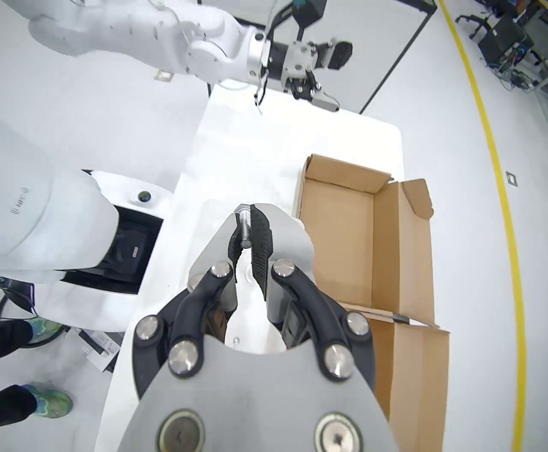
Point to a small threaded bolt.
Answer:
[243,229]

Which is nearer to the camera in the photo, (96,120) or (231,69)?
(231,69)

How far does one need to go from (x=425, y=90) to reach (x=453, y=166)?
811 mm

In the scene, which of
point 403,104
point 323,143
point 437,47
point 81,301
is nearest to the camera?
point 323,143

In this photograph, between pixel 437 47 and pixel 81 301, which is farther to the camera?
pixel 437 47

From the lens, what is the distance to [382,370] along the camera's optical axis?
0.377 meters

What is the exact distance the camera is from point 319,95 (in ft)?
1.116

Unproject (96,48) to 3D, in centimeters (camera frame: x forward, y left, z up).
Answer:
(36.2, 31.4, 32.1)

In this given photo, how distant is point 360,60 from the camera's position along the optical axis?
73.6 centimetres

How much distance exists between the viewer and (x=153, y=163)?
122.0cm

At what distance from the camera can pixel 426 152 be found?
60.93 inches

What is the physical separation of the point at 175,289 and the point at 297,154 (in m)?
0.437

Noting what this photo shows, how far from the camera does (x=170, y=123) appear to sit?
4.328ft

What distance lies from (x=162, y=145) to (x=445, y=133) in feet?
7.343

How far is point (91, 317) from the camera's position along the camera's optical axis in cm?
66.0

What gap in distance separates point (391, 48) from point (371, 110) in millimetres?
1079

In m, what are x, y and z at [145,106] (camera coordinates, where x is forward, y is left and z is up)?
(1.349, 0.785, 0.741)

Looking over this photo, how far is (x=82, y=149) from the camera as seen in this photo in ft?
4.001
